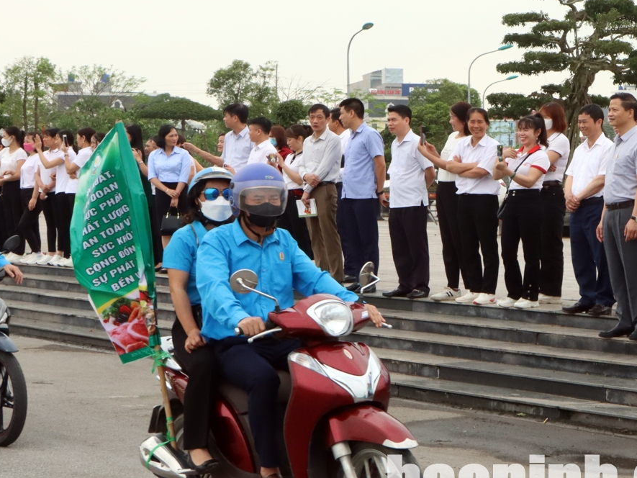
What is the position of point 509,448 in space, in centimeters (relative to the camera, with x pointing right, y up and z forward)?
(123, -134, 675)

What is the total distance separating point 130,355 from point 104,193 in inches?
34.1

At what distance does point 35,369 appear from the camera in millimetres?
10039

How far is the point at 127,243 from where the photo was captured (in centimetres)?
544

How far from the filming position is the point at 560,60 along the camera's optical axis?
1483 inches

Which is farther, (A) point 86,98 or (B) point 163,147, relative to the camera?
(A) point 86,98

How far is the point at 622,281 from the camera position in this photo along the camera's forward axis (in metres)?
8.42

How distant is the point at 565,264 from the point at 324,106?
6198 millimetres

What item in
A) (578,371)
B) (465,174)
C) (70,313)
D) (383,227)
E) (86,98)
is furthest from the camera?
(86,98)

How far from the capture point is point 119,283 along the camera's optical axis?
5.42 metres

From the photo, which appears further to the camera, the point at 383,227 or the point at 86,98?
the point at 86,98

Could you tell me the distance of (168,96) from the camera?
6367 cm

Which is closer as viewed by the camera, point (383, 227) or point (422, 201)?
point (422, 201)

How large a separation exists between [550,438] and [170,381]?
3.04 m

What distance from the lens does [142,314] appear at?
5367mm

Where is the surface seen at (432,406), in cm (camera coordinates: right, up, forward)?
(90, -131, 821)

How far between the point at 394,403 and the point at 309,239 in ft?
12.9

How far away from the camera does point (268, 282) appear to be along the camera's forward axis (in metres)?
4.85

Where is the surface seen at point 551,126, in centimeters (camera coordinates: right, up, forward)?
(221, 107, 987)

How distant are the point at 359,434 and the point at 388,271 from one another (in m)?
11.0

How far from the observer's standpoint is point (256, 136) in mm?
11856

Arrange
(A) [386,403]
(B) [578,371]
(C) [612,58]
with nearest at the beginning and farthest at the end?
(A) [386,403], (B) [578,371], (C) [612,58]

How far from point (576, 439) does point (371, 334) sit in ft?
11.1
